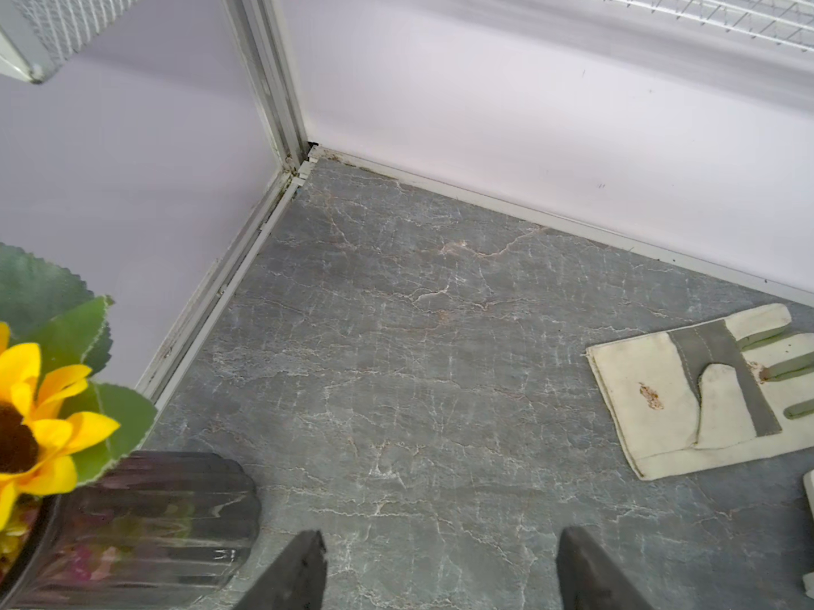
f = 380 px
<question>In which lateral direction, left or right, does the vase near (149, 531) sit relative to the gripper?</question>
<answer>From what I can see, left.</answer>
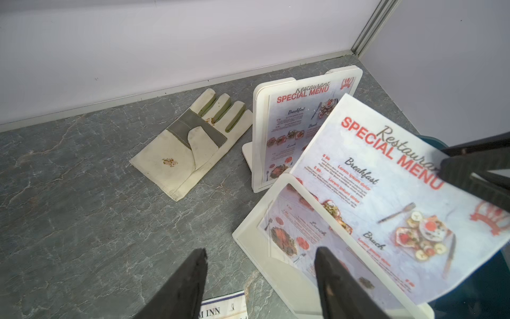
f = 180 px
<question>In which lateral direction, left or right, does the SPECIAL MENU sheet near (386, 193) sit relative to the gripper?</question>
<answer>From what I can see, right.</answer>
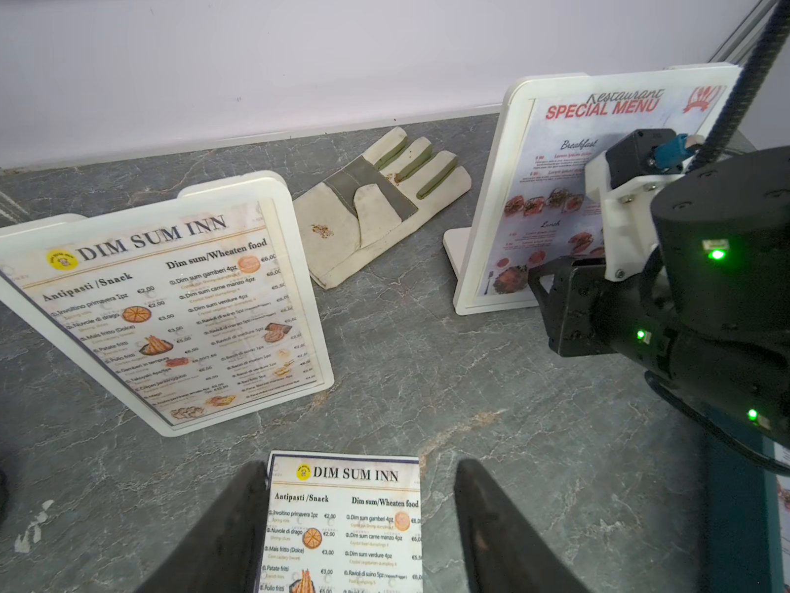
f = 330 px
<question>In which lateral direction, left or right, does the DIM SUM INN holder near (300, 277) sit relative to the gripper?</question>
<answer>From what I can see, left.</answer>
